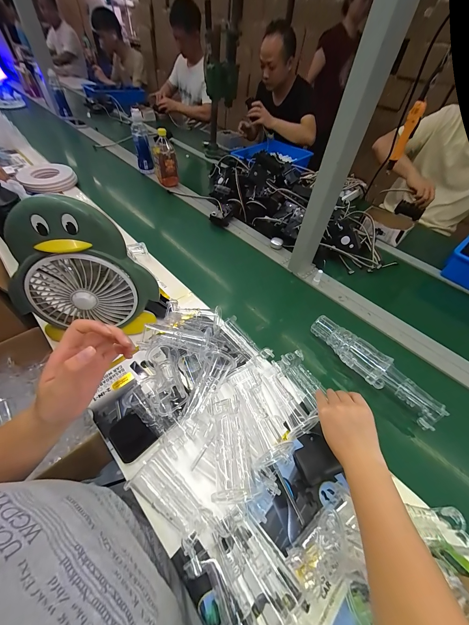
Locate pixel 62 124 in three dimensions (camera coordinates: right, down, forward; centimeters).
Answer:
(-120.3, -132.4, 165.6)

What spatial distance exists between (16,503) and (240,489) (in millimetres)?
270

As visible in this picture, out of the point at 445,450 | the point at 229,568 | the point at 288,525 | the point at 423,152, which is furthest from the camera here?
the point at 423,152

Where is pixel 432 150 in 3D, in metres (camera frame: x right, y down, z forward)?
(0.867, -0.711, 1.025)

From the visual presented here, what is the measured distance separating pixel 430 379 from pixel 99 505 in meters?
0.751

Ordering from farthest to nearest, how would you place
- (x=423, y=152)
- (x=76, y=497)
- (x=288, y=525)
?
(x=423, y=152), (x=288, y=525), (x=76, y=497)

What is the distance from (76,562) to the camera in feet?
0.716

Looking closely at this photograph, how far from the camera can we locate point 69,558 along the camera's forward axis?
218mm

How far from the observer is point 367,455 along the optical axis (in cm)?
32.4

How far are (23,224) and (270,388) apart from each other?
0.516 metres

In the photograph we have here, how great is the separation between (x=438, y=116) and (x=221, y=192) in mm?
925

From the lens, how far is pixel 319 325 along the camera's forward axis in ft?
1.916

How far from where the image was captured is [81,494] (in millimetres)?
277

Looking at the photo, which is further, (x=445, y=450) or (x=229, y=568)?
(x=445, y=450)

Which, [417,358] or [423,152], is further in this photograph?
[423,152]

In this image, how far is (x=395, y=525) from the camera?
27.7cm

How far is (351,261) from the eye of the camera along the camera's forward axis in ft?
2.653

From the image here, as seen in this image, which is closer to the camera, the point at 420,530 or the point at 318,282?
the point at 420,530

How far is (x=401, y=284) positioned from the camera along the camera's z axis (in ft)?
3.013

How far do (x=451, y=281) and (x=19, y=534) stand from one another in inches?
45.40

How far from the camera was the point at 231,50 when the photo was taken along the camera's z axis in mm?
1042

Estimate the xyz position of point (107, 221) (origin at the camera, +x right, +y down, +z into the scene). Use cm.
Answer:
(-22.0, -15.8, 41.0)

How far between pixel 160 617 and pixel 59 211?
507 mm
